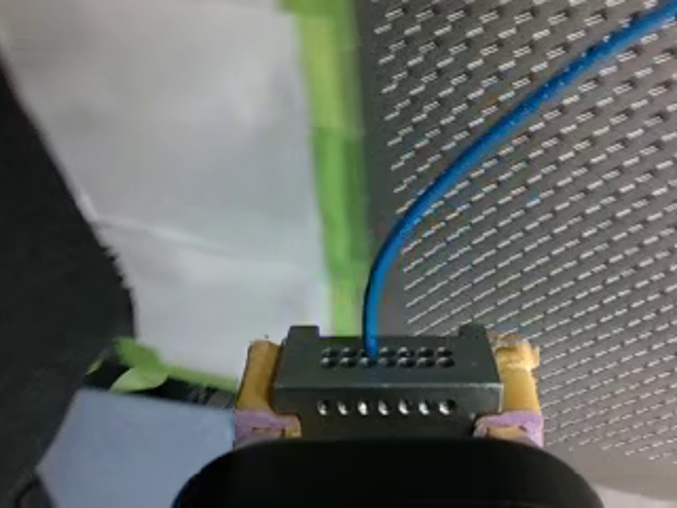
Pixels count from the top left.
the depth at point (580, 428), in centimetres? Roughly is fine. Just the number. Answer: 57
Depth estimate for point (447, 77), please. Report lengths in centimetres. Roughly is fine. Just the number. Answer: 42
Tell me: point (161, 477) or point (102, 341), which is nearer the camera? Answer: point (102, 341)
If you measured straight from point (447, 77) to point (102, 341) with a ruler, what would you get, in centimetres? Roughly is fine. Just the number. Answer: 51
In this picture, how far from the camera is point (34, 447), in centimetres? Roughly is fine. Just the number. Answer: 61
How much distance separates the camera from point (333, 39), in centimetres? Roughly is fine. Just the number. Answer: 43
Distance of point (92, 233) from the lens, in centimetres? Roughly is fine. Just the number. Answer: 71
